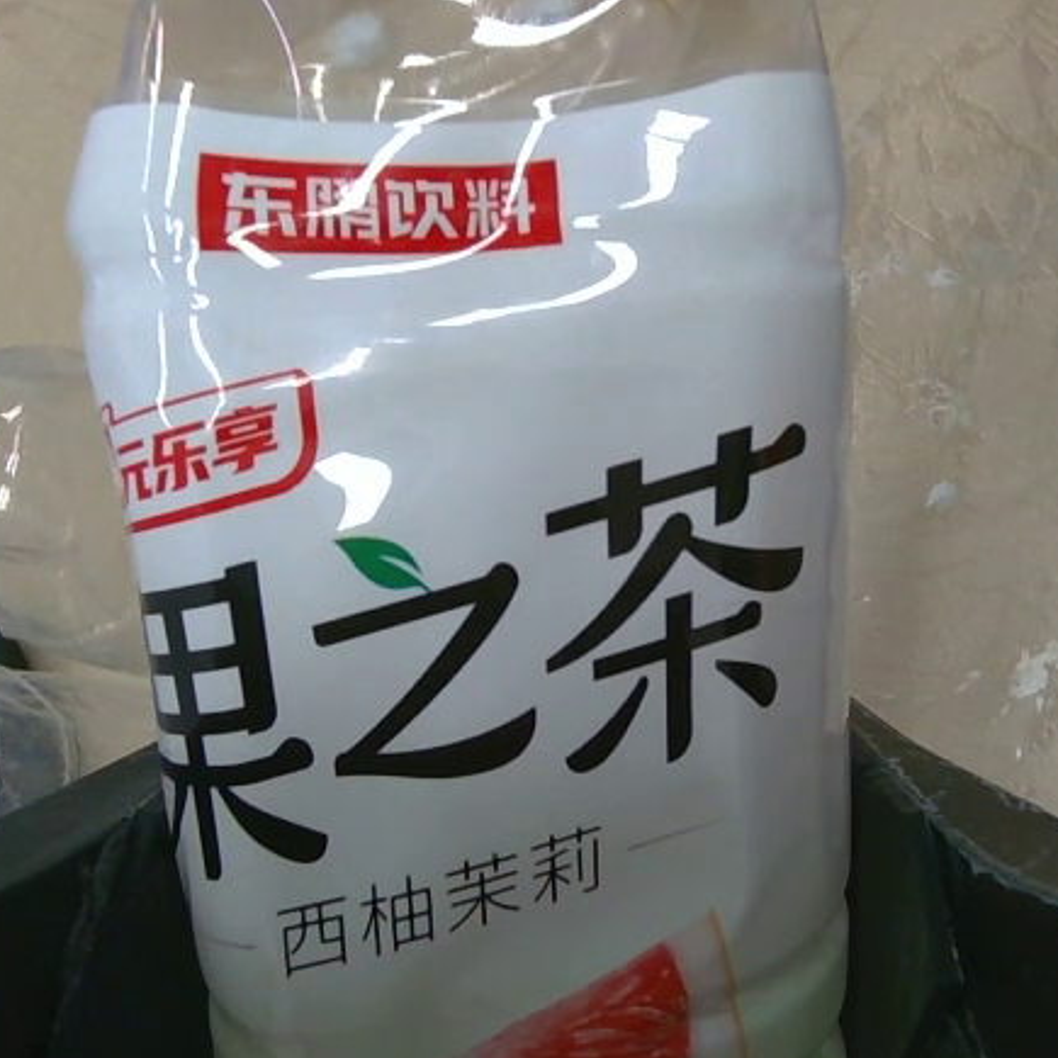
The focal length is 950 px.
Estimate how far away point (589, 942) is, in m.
0.083
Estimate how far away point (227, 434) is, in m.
0.071
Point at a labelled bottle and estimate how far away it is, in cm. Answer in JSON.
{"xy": [456, 229], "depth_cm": 7.0}
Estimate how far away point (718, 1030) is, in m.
0.087
